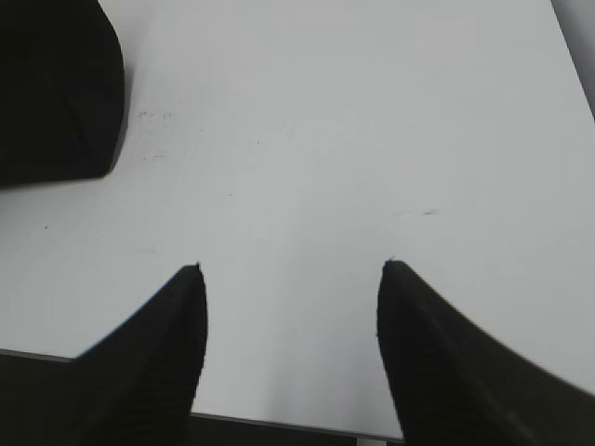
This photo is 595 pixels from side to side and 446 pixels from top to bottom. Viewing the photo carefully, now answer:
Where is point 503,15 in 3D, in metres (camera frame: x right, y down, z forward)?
(0.239, -0.224, 0.539)

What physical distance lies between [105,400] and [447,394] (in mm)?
53

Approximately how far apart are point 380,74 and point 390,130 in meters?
0.078

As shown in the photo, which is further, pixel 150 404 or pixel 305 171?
pixel 305 171

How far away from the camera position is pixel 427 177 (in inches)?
16.47

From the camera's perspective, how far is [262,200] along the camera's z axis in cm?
40.7

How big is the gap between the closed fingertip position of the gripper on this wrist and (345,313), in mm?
241

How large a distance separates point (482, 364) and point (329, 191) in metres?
0.339

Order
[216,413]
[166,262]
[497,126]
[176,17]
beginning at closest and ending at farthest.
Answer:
1. [216,413]
2. [166,262]
3. [497,126]
4. [176,17]

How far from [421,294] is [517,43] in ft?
1.667

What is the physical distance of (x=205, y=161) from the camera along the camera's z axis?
43.0cm

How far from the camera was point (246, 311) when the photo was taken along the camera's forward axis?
35.4 centimetres

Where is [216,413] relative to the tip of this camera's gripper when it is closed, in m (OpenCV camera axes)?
(-0.056, 0.118, 0.195)

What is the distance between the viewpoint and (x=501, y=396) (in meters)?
0.065

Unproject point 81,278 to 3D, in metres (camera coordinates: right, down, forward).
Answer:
(-0.175, 0.058, 0.369)

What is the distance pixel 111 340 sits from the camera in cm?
8.2

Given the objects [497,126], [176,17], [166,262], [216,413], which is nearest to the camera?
[216,413]

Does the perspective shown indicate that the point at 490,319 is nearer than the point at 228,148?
Yes

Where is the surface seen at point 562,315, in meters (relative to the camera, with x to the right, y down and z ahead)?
(0.199, 0.083, 0.348)

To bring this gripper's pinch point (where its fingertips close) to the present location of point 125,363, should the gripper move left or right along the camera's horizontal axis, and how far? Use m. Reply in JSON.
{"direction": "left", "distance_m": 0.027}

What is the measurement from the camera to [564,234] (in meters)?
0.384

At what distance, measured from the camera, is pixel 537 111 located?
1.505ft

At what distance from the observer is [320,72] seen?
0.492 metres

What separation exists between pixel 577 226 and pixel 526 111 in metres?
0.132

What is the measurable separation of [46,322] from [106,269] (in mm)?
56

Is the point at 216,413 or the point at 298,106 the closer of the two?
the point at 216,413

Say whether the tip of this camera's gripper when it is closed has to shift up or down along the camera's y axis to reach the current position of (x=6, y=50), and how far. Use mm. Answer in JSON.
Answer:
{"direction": "up", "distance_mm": 131}
